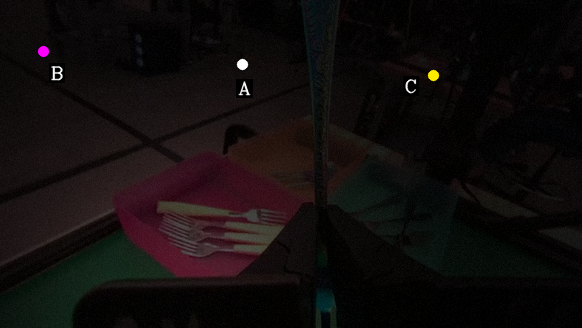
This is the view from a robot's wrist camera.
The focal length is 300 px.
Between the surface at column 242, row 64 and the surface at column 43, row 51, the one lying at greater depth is the surface at column 242, row 64.
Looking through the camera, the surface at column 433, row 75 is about 1814 mm away.
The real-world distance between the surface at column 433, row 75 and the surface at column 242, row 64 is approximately 2860 mm.
